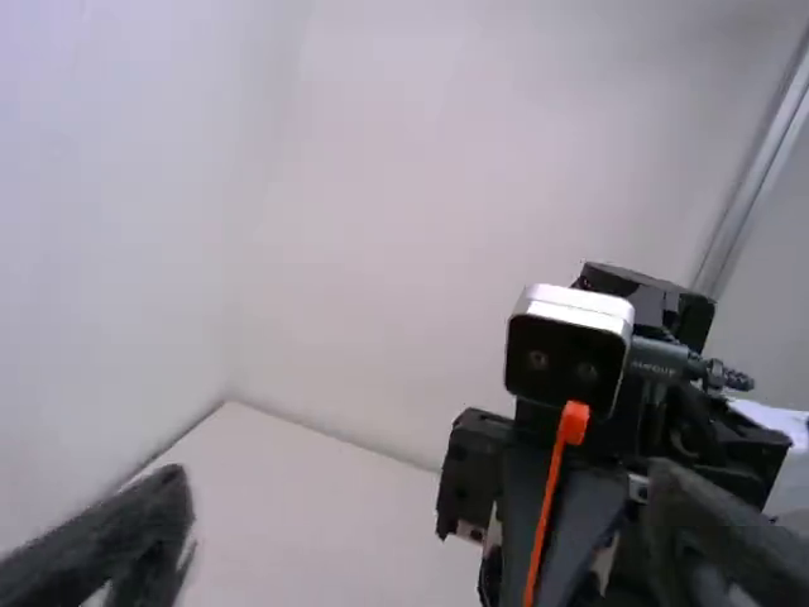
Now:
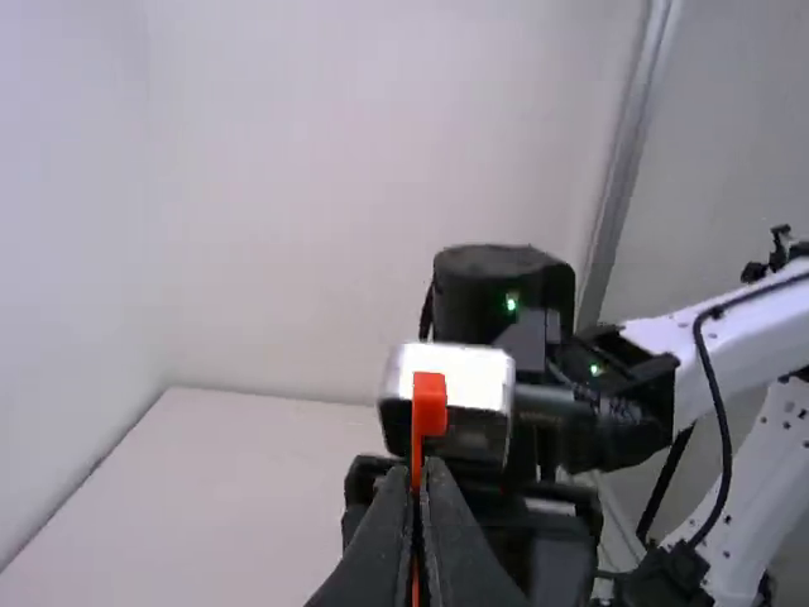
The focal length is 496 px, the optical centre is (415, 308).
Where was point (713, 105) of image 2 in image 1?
out of view
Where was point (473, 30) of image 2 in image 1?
[585, 137]
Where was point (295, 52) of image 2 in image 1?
[419, 128]
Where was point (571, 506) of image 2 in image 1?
moved
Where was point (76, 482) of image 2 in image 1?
[136, 469]
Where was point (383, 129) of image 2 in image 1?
[483, 208]
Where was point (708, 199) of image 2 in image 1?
[794, 336]
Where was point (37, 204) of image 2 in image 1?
[178, 219]
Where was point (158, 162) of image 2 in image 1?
[277, 198]
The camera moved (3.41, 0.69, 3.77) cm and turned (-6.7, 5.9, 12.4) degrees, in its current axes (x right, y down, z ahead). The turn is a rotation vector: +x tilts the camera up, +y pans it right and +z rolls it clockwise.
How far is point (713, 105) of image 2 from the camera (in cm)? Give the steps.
Match in image 1: out of view, so can't triangulate
Estimated depth ≈ 81.1 cm
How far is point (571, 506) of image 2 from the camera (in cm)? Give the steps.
Match in image 1: it moved, so can't triangulate
Estimated depth ≈ 19.0 cm
